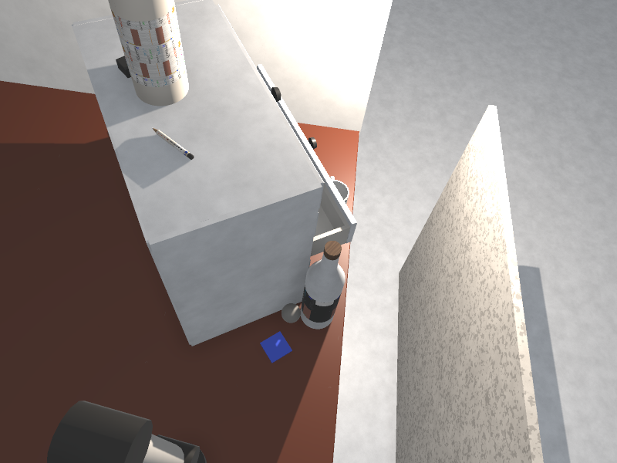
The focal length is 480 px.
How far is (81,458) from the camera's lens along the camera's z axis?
0.434 metres

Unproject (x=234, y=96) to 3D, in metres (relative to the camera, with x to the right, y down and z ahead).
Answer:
(-0.126, -0.229, 0.807)

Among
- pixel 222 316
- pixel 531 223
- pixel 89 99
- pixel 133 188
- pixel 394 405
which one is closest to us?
pixel 133 188

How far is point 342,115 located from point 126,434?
1.141 metres

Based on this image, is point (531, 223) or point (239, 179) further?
point (531, 223)

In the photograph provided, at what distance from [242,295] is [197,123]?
0.339 m

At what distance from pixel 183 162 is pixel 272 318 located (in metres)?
0.467

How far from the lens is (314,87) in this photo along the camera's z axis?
133.9 centimetres

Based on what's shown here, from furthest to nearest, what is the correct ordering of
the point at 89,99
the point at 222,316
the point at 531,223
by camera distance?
the point at 531,223 > the point at 89,99 > the point at 222,316

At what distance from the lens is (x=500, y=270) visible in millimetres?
1043

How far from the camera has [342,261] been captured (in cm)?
115.5

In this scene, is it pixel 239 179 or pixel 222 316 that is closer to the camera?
pixel 239 179

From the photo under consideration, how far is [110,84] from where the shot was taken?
799mm

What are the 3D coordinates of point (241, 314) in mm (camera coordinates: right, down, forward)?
(-140, 174, 996)

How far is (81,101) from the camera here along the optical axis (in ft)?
4.462

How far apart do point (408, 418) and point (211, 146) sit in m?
1.269

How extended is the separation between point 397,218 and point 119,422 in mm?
1926

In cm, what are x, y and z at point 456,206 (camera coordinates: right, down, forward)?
(44.2, -7.5, 141.6)

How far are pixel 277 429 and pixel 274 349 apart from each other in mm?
160

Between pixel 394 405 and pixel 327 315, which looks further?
pixel 394 405

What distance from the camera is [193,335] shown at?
97.4 centimetres

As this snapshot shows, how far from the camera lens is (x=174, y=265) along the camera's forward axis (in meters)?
0.719

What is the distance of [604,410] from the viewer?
186.9 centimetres
